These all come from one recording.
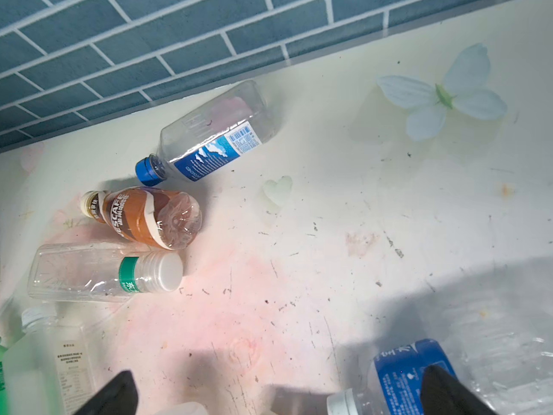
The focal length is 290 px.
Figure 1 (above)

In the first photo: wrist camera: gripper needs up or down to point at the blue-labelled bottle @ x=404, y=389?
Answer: down
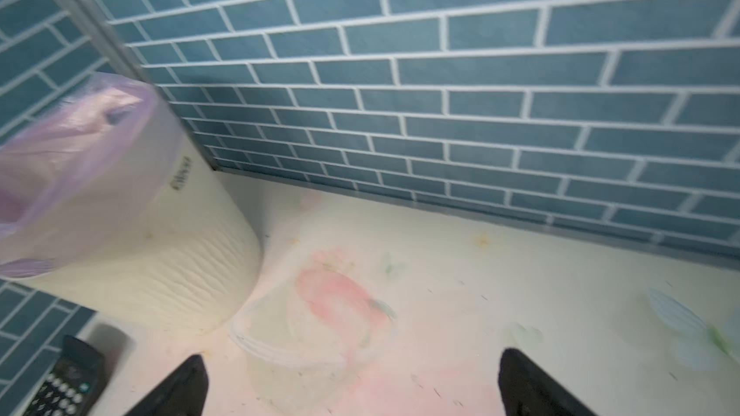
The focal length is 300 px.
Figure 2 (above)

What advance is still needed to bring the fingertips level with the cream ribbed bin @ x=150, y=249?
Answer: 227 millimeters
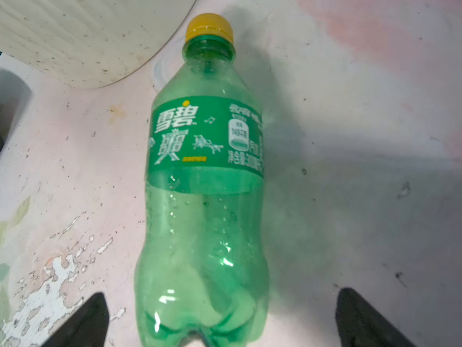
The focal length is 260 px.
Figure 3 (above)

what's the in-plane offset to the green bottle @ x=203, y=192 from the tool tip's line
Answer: left 5 millimeters and up 23 millimeters
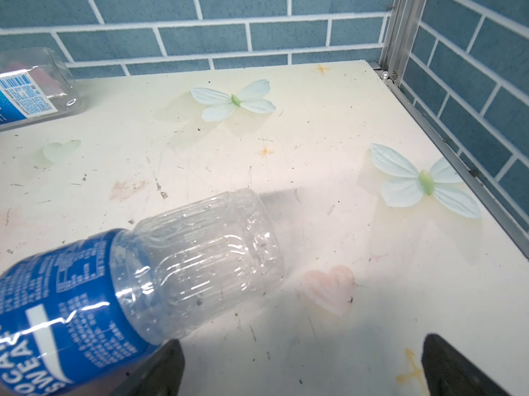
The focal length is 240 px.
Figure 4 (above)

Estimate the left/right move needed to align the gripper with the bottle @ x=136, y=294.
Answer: left 70 millimeters
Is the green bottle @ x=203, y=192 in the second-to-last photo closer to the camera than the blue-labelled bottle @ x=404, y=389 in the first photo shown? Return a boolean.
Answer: true
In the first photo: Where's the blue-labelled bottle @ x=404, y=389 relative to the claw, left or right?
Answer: right
